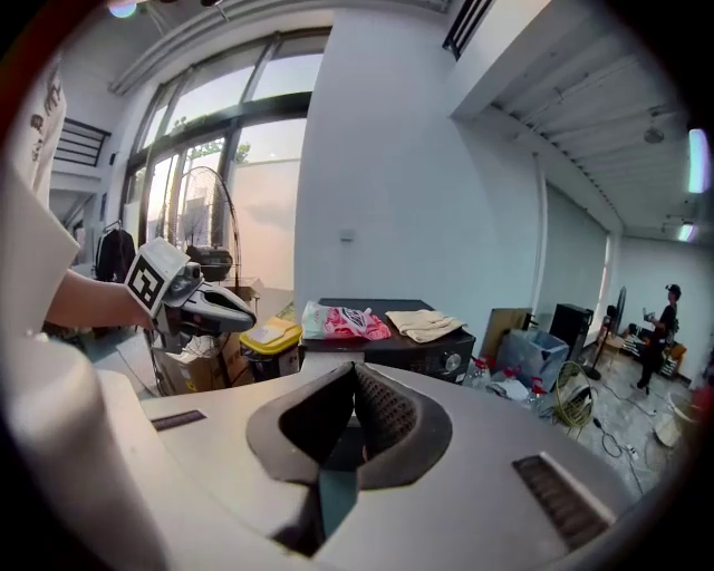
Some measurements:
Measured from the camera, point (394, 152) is 1071 millimeters away.
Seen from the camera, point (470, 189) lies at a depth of 1126 millimeters.
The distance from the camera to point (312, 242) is 1178 millimeters.
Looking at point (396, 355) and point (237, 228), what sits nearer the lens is point (396, 355).
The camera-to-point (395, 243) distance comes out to 1191 millimeters.
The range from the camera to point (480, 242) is 1205 millimeters.
